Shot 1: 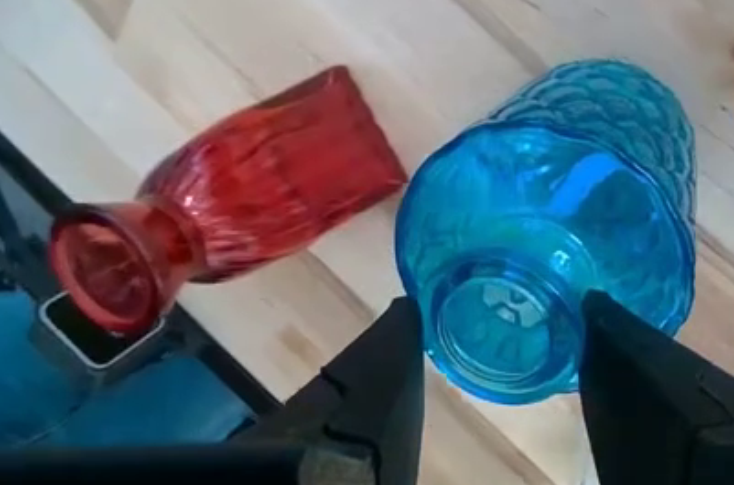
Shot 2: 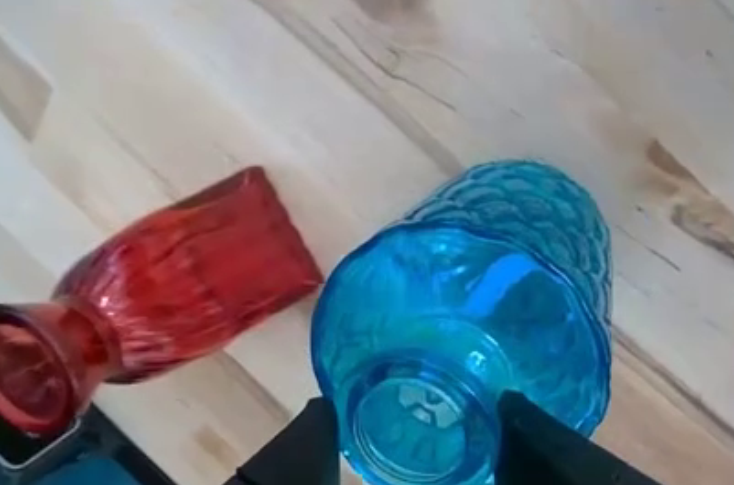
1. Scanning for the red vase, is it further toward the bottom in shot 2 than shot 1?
yes
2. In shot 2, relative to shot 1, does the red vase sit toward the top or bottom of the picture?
bottom
